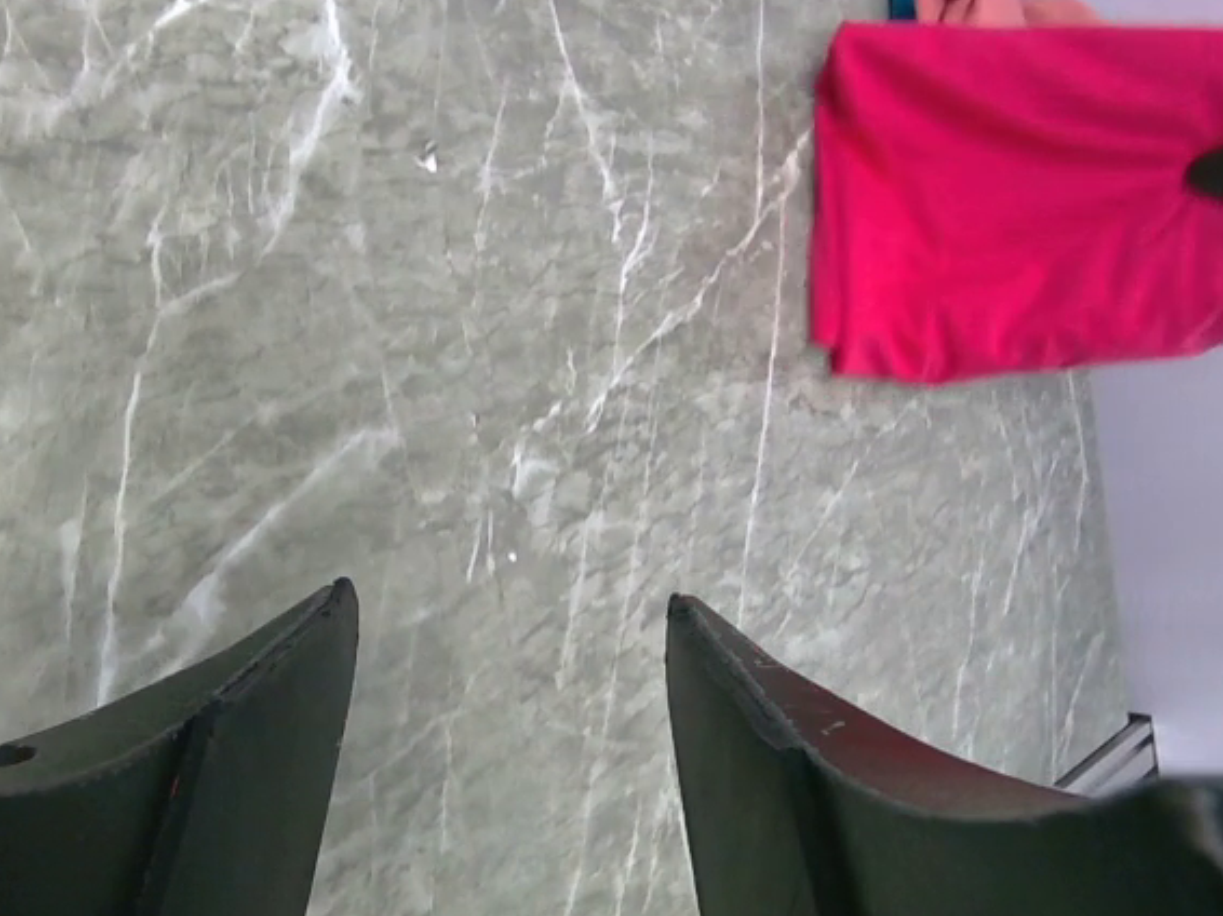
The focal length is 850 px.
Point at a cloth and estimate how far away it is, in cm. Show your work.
Position in the image: (1010, 221)
Edge pixels: (1024, 31), (1024, 370)
Apparent span = 370 - 31 = 339 px
Real span ~ 17.3 cm
Depth = focal length * real span / apparent span = 850 * 17.3 / 339 = 43.4 cm
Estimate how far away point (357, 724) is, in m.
0.302
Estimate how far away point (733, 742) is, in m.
0.099
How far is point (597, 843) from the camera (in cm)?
36.3
